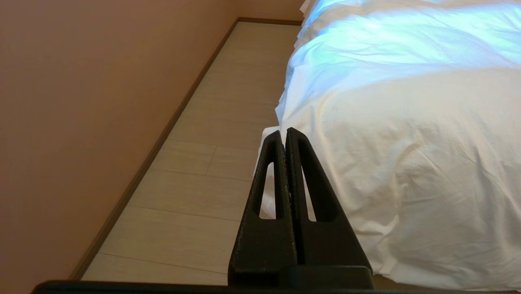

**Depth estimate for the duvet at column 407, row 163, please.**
52.5 cm

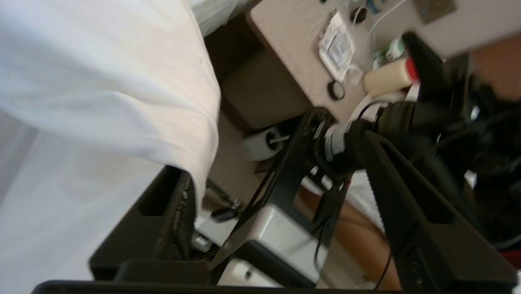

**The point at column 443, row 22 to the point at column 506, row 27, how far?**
14.6 cm

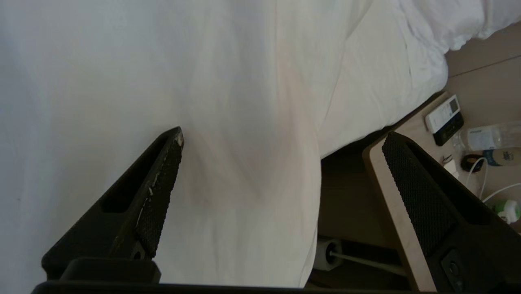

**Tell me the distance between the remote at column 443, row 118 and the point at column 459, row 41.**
21.5 cm

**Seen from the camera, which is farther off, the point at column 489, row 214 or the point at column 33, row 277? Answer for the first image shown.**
the point at column 33, row 277

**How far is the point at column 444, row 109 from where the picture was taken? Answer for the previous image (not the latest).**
28.0 cm

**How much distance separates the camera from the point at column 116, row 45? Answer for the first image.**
92.4 cm

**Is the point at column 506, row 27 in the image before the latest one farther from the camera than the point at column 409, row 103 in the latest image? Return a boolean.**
true

